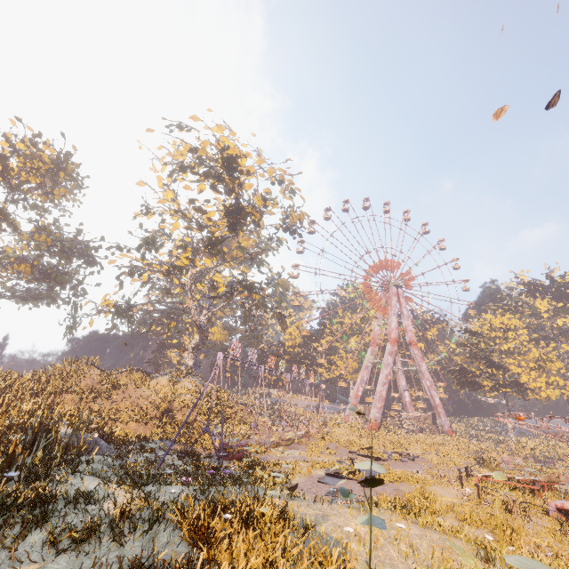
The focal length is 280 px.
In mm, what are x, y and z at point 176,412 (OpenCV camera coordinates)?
(-9629, 11372, 25359)

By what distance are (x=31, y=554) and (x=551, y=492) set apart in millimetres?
22790

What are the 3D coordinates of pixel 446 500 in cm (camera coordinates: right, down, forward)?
(670, 894, 1175)

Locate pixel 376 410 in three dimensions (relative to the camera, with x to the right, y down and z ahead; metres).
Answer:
(14.57, 19.93, 45.06)

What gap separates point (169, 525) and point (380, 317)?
56186 mm

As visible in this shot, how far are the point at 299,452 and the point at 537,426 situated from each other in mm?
16052

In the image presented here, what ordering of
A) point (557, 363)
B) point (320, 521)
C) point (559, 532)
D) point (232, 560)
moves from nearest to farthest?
point (232, 560) < point (320, 521) < point (559, 532) < point (557, 363)

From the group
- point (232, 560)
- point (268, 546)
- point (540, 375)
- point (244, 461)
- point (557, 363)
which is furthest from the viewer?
point (540, 375)

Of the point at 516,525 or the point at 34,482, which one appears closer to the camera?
the point at 34,482

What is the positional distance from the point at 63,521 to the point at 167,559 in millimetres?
2224

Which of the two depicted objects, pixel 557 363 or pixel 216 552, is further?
pixel 557 363

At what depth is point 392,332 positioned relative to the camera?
52156 millimetres

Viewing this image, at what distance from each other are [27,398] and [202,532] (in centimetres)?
2353

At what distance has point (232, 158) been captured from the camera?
2275cm

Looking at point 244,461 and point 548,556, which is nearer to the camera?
point 548,556

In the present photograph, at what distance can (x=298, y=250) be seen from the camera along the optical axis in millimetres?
55406

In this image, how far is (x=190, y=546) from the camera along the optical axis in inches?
217

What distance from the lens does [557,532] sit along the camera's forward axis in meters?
10.5

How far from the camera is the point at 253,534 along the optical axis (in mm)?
5883

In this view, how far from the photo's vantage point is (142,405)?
83.1 feet

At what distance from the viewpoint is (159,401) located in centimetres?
2514

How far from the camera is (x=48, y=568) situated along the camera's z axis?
4.44 metres

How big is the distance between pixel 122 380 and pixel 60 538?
27278mm
